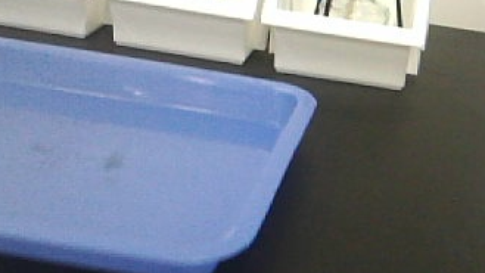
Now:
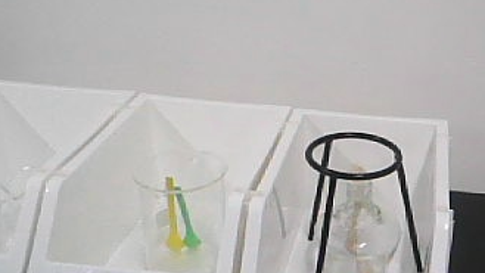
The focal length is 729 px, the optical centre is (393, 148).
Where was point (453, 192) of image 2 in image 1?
[431, 25]
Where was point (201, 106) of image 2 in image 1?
out of view
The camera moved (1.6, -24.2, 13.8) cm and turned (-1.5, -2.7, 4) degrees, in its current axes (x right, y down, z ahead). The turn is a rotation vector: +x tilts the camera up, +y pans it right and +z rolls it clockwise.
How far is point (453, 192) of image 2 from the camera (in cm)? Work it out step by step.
In image 1: (431, 25)
Lens distortion: small
With the camera's turn undone = (431, 25) rotated by (1.5, 2.7, -4) degrees = (456, 1)
Disparity in y = 1 − 192 = -191 px
Pixels from centre = 1 − 148 = -147 px
Depth = (focal length × move down − pixels from centre × move ahead) ÷ disparity = (729 × (-24.2) − (-147) × 13.8) ÷ (-191) = (-17641.8 − (-2028.6)) ÷ (-191) = -15613.2 ÷ (-191) = 81.7 cm
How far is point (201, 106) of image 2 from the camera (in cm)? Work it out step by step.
In image 1: out of view, so can't triangulate
Depth by eye ≈ 72.9 cm
